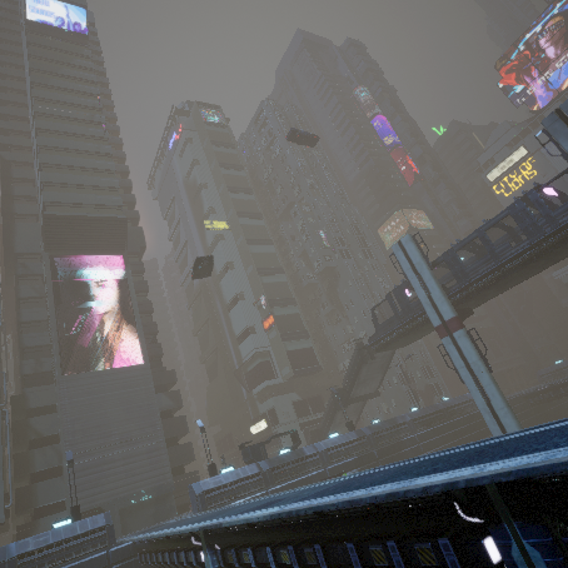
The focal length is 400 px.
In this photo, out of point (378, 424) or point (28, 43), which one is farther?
point (28, 43)

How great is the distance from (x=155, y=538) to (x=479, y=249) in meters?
33.3

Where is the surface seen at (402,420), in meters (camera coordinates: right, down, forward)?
(12.17, 14.34, 43.05)

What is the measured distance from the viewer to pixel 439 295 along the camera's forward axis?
33493 millimetres

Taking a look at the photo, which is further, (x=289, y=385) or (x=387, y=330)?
(x=289, y=385)

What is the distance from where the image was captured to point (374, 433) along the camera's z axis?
40306 millimetres

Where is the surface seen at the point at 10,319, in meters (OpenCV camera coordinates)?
(-42.22, 5.52, 58.59)

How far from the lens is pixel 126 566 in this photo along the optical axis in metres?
24.5

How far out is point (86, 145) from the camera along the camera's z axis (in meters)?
50.7

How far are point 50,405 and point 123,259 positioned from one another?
19.2 m

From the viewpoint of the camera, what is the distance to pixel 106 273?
64.1m

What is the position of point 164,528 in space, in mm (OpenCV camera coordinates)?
(-7072, 14345, 23071)

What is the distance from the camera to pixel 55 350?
1532 inches

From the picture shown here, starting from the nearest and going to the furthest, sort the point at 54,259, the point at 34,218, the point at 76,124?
the point at 34,218, the point at 76,124, the point at 54,259

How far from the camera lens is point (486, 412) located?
30.9m

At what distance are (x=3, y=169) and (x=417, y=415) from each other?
58.9 meters

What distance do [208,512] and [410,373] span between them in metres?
52.5

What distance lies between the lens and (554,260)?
3139 centimetres

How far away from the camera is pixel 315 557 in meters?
10.3

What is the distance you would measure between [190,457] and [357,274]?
144 ft

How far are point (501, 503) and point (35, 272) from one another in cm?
5052

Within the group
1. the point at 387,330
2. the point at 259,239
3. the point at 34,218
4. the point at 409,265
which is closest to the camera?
the point at 409,265

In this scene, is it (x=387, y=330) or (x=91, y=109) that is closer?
(x=387, y=330)
